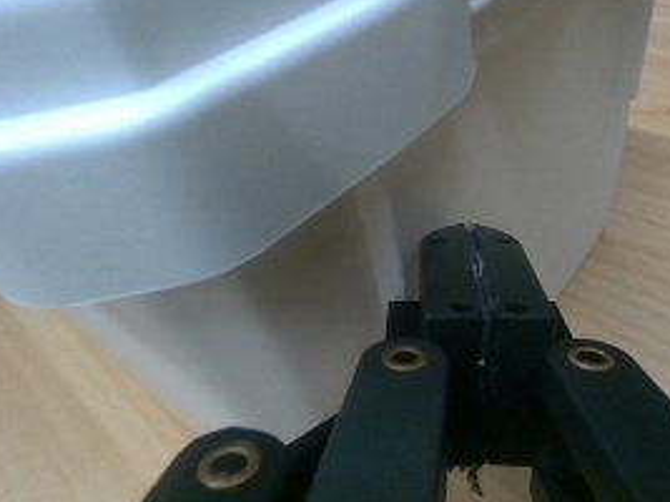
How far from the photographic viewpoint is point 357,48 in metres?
0.066

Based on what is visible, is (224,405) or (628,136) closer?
(224,405)

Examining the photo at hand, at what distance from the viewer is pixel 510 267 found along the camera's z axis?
8.7cm

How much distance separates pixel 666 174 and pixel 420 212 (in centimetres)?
17.9

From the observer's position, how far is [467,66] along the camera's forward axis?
8.1 centimetres

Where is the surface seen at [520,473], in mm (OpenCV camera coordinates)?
(50, 60, 142)

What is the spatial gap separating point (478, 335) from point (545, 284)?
0.112m

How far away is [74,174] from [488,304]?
55mm

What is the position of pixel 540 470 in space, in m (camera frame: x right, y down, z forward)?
(0.030, 0.032, 0.076)

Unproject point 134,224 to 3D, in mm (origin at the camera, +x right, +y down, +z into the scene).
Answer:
(-21, -3, 60)

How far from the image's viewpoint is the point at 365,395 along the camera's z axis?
0.215 feet

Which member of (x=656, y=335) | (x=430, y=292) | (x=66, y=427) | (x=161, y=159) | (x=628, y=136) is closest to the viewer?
(x=161, y=159)

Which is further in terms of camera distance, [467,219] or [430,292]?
[467,219]

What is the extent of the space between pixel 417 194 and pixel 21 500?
16.7 centimetres

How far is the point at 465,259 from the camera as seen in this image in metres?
0.091

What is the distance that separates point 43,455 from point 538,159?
183mm

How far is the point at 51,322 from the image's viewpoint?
24.2cm

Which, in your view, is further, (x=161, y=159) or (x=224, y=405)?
(x=224, y=405)

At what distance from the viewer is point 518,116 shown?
115 mm

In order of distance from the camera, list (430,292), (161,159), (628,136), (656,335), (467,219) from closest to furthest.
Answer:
(161,159) → (430,292) → (467,219) → (656,335) → (628,136)

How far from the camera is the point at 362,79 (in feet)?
0.223

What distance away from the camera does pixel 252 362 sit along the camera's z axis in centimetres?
9.1

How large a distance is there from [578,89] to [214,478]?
0.135 metres
